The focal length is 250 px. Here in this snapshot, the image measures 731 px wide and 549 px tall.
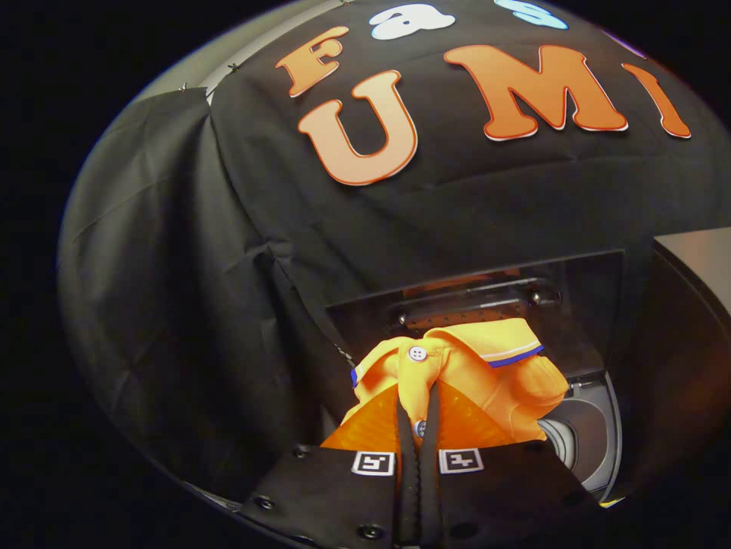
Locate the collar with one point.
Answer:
(509, 347)

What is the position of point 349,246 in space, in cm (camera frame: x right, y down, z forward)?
(-5.2, -9.8, 76.6)

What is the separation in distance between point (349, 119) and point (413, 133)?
0.180 metres

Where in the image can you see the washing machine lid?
(579, 305)

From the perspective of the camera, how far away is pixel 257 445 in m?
0.597

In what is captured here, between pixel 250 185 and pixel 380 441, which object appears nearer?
pixel 380 441

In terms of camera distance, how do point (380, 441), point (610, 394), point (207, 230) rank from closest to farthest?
point (380, 441)
point (610, 394)
point (207, 230)

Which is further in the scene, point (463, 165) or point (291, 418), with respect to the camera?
point (291, 418)

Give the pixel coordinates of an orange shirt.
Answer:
(502,381)

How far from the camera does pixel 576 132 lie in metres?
0.300

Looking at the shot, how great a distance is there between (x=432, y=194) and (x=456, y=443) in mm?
584

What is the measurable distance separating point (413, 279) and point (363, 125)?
51.8 cm

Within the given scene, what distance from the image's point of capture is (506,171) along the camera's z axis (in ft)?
1.449

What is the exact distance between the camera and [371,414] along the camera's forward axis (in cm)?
9.8

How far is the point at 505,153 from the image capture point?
1.371 ft

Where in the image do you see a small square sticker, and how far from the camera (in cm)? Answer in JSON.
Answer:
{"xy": [373, 463], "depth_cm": 5.8}

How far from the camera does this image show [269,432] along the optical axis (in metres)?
0.659

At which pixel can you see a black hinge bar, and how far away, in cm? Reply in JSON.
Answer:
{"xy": [472, 296], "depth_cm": 26.1}

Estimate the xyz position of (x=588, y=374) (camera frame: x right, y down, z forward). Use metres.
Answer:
(0.315, 0.170, 0.223)

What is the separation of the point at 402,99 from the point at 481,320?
56.2 cm

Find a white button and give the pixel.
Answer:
[418, 353]

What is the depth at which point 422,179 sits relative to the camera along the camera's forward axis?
544 mm

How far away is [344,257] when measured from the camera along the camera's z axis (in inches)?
31.46
